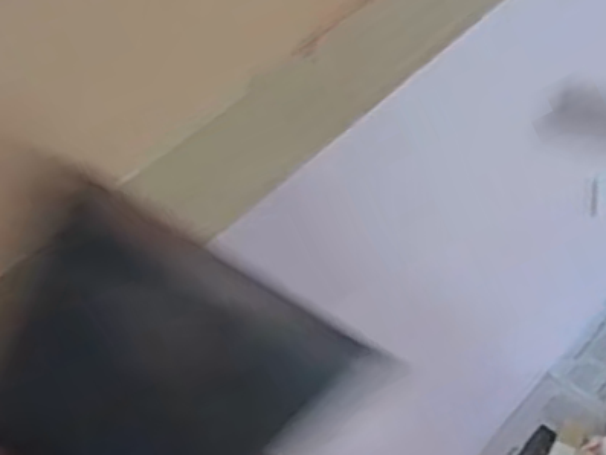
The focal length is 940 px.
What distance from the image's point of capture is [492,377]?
1346 mm

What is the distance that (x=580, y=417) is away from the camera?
132.4 cm

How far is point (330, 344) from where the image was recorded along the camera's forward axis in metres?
0.18

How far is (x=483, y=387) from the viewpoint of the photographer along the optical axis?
134.2cm

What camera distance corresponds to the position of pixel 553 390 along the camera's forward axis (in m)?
1.33

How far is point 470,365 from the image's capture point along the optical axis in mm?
1345
